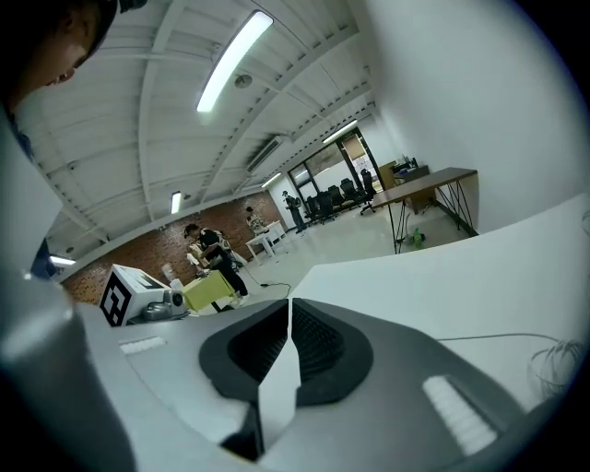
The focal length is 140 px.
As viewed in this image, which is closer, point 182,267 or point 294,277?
point 294,277

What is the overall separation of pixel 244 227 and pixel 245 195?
46.80 inches

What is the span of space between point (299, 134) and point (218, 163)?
87.03 inches

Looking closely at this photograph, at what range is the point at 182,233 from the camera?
11.812ft

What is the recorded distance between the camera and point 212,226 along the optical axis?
4284 mm

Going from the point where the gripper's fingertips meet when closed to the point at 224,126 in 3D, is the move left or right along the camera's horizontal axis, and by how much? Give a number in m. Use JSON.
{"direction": "left", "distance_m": 1.164}

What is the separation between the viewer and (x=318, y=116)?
288.5 centimetres

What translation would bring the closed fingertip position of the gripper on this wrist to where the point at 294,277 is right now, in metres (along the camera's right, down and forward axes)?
(0.042, 0.728, 2.175)

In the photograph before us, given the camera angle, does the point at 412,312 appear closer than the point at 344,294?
Yes

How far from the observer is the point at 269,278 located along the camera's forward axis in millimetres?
2632

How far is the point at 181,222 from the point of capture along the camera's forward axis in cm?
363.4

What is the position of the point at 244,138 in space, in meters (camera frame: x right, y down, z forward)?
(-1.028, -1.988, 2.606)

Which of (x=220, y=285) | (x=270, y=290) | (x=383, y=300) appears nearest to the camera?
(x=383, y=300)

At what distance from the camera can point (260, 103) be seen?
1.746m

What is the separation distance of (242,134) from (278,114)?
869 mm

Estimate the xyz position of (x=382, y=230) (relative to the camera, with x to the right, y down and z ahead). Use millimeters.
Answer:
(1565, 3, 2189)

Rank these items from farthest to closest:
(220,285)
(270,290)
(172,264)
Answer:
(172,264)
(270,290)
(220,285)

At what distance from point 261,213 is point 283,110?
3864 millimetres

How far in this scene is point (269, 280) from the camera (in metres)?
2.575

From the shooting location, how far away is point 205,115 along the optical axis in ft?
4.835

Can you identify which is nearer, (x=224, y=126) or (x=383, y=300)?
(x=383, y=300)

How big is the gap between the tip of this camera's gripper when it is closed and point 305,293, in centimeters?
39.7

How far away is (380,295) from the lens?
0.966 feet

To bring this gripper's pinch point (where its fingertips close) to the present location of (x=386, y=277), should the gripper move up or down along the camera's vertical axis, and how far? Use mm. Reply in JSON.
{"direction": "down", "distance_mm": 77}

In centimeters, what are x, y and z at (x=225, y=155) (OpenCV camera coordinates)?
(-144.0, -162.3, 261.7)

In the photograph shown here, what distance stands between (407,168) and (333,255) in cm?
228.5

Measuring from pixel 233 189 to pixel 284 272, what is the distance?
361.2cm
